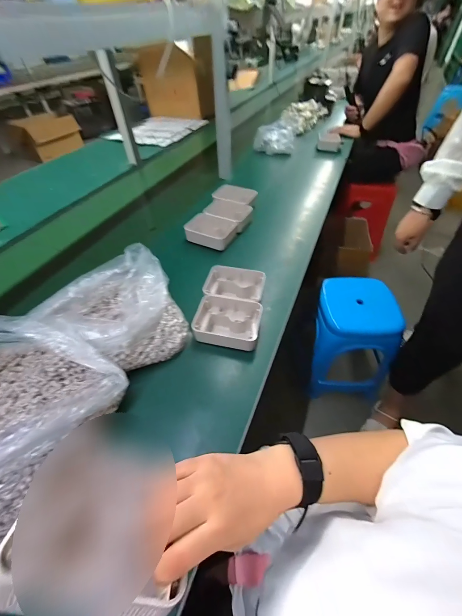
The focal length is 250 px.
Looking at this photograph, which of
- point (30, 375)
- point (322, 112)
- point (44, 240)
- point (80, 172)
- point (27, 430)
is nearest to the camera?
point (27, 430)

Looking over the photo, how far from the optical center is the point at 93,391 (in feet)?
1.24

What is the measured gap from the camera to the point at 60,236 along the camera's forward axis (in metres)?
1.03

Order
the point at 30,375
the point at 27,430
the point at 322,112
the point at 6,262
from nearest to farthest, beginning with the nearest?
1. the point at 27,430
2. the point at 30,375
3. the point at 6,262
4. the point at 322,112

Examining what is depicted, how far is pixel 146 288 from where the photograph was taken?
0.52m

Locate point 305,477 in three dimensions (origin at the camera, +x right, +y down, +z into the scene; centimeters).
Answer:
(7.0, 15.9, 23.9)

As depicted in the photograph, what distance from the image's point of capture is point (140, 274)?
539 millimetres

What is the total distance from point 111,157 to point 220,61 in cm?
63.0

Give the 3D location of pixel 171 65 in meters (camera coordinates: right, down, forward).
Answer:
(-0.304, -1.238, 1.297)

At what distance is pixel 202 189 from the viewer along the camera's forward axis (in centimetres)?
132.9

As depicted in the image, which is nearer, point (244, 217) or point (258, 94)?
point (244, 217)

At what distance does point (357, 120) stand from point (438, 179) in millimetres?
999

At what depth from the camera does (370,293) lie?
0.97m

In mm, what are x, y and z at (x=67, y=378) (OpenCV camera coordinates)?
(-255, 109, 396)

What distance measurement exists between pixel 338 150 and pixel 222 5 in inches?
28.23

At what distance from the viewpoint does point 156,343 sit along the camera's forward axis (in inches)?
18.43

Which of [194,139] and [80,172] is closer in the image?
[80,172]

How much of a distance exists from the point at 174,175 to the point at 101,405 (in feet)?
3.90

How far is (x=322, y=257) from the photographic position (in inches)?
61.81

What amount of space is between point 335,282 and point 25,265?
45.57 inches

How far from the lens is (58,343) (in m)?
0.38

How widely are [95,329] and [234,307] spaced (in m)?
0.27

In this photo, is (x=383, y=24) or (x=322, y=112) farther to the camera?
(x=322, y=112)
